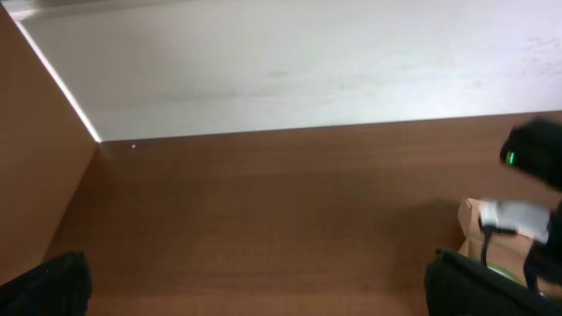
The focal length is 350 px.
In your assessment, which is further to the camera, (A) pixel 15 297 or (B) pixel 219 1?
(B) pixel 219 1

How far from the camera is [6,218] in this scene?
2.070 feet

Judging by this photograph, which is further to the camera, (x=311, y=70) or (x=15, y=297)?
(x=311, y=70)

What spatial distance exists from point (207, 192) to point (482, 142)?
0.65 m

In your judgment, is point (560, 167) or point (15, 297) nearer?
point (15, 297)

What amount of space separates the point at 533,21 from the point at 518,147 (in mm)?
445

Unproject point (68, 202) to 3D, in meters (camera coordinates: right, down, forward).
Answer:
(-0.507, 0.106, 0.806)

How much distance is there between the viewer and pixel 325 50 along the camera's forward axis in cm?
74.6

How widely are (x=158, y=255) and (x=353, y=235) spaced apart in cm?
39.0

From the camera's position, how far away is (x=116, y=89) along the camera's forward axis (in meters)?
0.81

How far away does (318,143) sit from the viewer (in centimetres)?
86.3

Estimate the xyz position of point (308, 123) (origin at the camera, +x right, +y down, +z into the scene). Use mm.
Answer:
(69, -90, 900)

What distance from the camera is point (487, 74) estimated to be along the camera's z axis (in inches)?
31.15

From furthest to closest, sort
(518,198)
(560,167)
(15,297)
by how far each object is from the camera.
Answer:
(518,198)
(560,167)
(15,297)

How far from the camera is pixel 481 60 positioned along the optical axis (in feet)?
2.51

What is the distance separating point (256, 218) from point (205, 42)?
391 mm

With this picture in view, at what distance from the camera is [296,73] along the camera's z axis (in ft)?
2.58

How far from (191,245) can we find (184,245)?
0.052 feet

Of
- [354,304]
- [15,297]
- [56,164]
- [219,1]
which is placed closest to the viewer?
[15,297]

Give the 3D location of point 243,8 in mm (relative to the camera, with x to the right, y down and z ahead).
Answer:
(-76, -298, 674)

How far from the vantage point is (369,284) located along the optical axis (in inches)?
24.58

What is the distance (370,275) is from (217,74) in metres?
0.53

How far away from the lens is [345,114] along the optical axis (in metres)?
0.88
